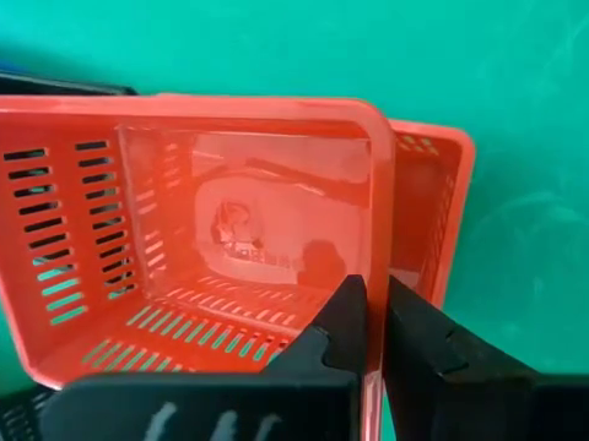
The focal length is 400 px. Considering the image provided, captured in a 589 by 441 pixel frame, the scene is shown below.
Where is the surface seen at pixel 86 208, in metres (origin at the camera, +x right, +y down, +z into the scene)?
(-0.092, -0.005, 0.186)

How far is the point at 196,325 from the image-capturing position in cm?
19.2

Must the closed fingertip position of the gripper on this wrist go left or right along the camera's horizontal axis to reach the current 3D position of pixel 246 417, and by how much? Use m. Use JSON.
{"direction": "left", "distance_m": 0.024}

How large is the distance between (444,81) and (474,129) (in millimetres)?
28

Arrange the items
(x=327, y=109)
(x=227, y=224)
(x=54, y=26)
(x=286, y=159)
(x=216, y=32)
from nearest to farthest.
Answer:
(x=327, y=109) < (x=286, y=159) < (x=227, y=224) < (x=216, y=32) < (x=54, y=26)

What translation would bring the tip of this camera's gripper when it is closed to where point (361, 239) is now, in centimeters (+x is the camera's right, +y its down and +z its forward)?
(0.8, -1.1, 5.6)

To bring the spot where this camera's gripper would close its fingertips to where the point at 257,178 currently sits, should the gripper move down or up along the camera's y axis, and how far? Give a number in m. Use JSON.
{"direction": "up", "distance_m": 0.038}

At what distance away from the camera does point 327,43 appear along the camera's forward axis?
21.4 cm

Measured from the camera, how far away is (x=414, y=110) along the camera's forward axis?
0.20 metres

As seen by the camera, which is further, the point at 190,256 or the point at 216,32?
the point at 216,32

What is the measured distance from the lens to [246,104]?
9.1cm

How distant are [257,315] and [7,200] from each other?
0.357ft

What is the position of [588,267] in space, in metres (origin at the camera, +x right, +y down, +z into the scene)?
(0.136, 0.022, 0.172)

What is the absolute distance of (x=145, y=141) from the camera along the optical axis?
19.3cm

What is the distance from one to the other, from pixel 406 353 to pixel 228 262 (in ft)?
0.45

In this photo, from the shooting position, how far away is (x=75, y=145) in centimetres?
17.9

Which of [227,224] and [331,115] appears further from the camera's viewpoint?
[227,224]

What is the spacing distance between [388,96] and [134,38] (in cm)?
18.2

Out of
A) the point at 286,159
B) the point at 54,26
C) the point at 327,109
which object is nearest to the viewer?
the point at 327,109

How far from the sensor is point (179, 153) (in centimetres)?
19.2

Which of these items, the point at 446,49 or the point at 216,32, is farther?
the point at 216,32

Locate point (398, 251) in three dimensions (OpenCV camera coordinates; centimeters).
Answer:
(5.1, 1.5, 19.3)

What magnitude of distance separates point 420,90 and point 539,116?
0.06 m

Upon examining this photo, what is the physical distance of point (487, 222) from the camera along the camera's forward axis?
0.19m

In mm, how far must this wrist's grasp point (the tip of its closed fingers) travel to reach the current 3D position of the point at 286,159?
81

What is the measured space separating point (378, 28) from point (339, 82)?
3.3cm

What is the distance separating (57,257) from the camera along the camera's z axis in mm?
179
